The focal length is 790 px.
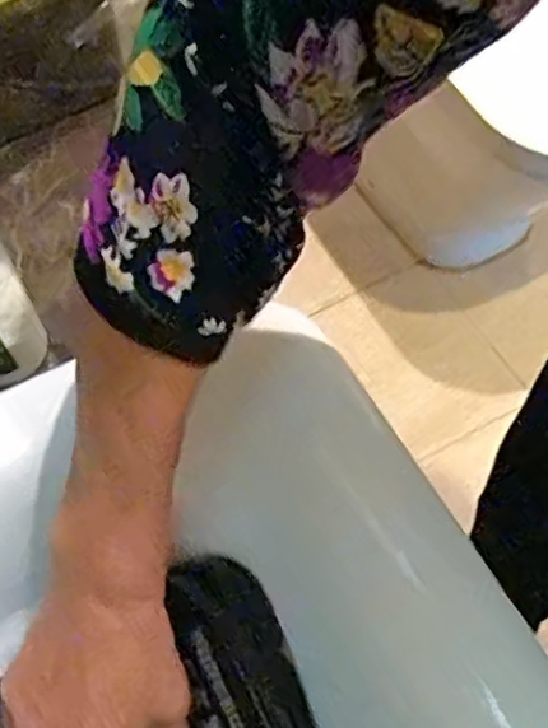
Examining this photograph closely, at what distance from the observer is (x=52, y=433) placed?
38.1 centimetres

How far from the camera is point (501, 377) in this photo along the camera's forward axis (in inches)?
50.65

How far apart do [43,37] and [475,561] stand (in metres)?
0.452

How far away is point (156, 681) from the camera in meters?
0.323

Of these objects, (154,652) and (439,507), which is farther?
(439,507)

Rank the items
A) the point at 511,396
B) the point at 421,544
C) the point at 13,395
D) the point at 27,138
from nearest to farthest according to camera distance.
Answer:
the point at 13,395 → the point at 421,544 → the point at 27,138 → the point at 511,396

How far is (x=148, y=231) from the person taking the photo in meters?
0.267

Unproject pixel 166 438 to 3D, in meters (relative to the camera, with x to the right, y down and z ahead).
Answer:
(-0.043, 0.029, 0.308)

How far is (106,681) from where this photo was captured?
0.313 metres

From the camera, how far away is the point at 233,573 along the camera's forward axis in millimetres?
390

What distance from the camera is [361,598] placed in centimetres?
49.3

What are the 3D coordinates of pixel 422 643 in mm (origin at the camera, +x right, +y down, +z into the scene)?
(87, 168, 483)

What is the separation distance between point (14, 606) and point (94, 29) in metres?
0.397

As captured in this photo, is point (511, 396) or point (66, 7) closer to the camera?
point (66, 7)

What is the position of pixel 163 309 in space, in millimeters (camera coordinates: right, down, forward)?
(-39, -19, 275)

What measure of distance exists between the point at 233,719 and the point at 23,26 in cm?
45.8

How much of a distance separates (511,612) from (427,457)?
0.739 meters

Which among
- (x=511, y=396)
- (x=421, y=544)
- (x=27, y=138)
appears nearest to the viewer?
(x=421, y=544)

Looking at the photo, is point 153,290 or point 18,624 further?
point 18,624

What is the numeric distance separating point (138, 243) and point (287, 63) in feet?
0.249

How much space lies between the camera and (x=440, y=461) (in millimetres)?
1217

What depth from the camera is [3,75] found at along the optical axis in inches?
21.57

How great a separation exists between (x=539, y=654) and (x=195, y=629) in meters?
0.218
